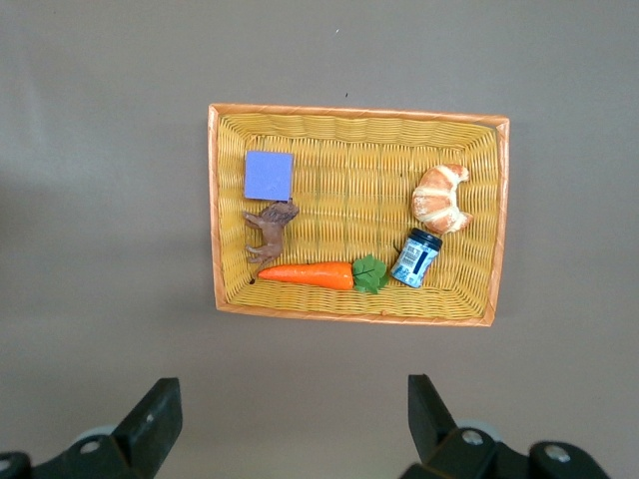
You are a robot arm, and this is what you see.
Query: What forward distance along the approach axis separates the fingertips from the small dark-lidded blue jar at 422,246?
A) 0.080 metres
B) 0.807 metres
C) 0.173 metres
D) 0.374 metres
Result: D)
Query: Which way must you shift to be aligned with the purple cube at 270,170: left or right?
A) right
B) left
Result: B)
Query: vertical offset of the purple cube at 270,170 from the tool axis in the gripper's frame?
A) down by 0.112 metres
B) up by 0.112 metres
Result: B)
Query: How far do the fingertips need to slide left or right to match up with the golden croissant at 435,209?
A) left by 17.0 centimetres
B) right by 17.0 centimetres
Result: B)
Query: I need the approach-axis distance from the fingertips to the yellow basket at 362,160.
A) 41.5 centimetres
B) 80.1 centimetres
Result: A)
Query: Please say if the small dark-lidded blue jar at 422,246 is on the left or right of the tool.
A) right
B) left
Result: A)
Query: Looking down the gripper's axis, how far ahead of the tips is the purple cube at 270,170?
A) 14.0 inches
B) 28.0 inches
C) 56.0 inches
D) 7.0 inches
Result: A)
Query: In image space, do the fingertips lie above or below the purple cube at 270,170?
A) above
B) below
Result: B)
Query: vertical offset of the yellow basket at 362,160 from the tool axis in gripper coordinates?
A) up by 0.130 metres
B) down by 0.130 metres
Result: A)
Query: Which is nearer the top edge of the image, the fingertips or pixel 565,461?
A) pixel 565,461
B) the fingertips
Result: B)
